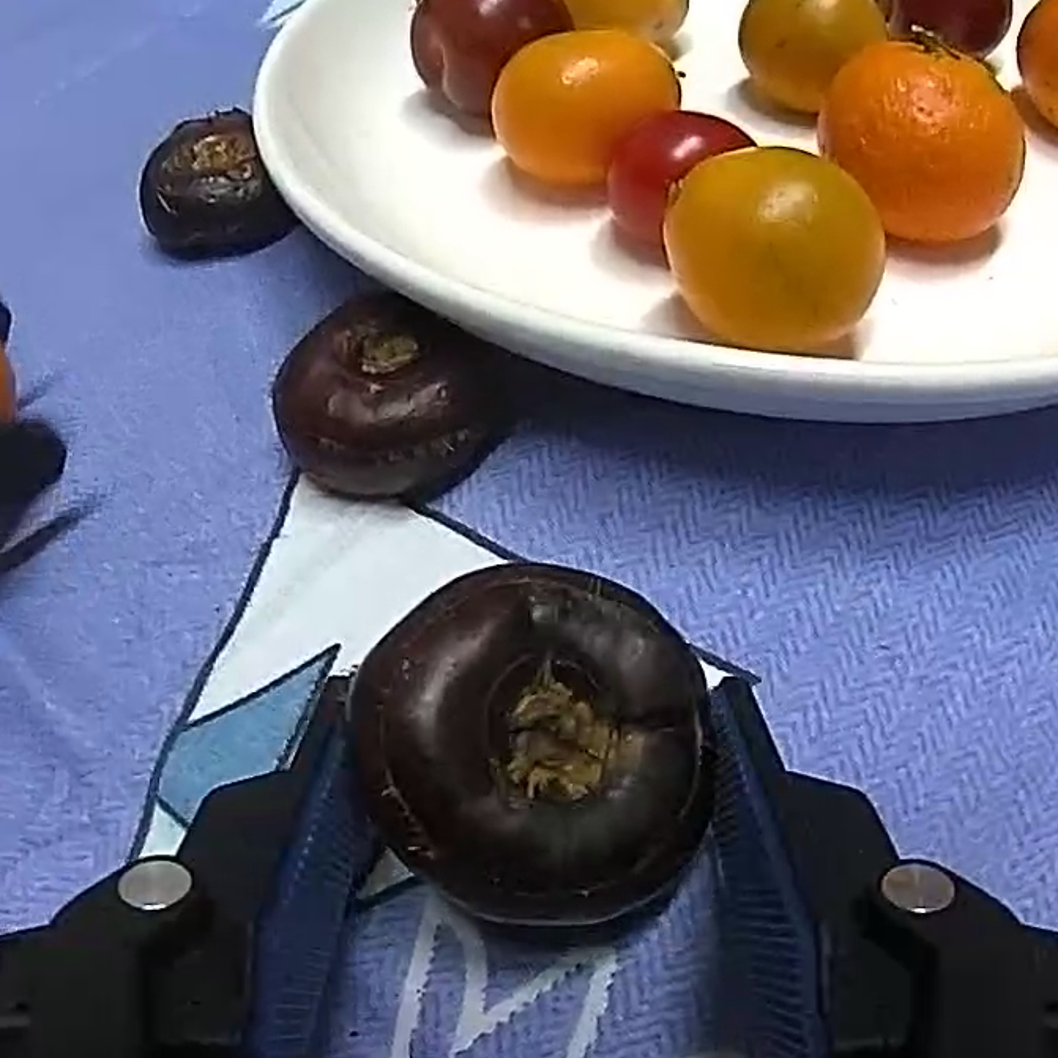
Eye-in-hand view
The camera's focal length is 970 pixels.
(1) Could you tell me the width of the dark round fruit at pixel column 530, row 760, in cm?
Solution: About 4.0 cm
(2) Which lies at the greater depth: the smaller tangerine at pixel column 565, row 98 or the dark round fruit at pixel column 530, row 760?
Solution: The smaller tangerine
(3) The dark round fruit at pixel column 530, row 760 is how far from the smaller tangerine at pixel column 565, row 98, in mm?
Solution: About 136 mm
